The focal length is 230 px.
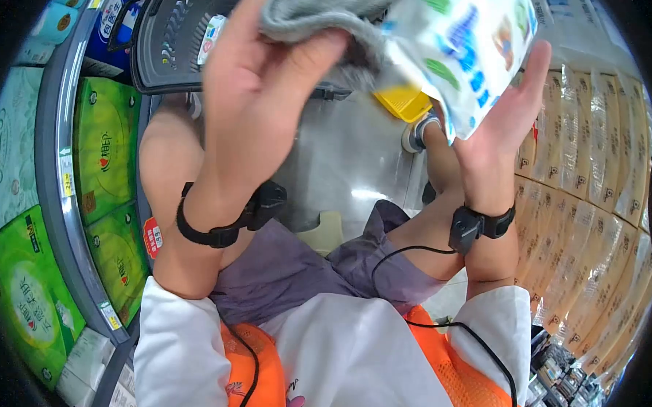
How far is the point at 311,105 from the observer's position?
681 mm

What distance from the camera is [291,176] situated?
0.75 meters

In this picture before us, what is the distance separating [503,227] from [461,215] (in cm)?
6.6

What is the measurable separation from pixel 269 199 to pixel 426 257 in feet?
0.93

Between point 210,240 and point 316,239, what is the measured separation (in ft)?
1.47

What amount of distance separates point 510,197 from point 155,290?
0.45m

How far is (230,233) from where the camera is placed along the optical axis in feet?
0.67

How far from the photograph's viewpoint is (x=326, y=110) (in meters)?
0.69

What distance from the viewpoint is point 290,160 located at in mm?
731

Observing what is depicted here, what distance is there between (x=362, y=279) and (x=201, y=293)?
0.31m

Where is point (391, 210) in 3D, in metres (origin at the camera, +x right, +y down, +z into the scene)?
(0.180, 0.020, 0.598)

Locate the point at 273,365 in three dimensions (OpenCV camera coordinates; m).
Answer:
(-0.064, 0.198, 0.215)

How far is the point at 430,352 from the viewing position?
0.24 metres

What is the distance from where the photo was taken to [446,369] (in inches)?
7.59

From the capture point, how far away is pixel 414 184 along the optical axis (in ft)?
2.76

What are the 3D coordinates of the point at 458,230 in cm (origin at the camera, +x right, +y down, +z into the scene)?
(14.3, 2.9, 21.1)

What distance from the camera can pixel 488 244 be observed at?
246mm

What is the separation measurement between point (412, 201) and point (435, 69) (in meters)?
0.83
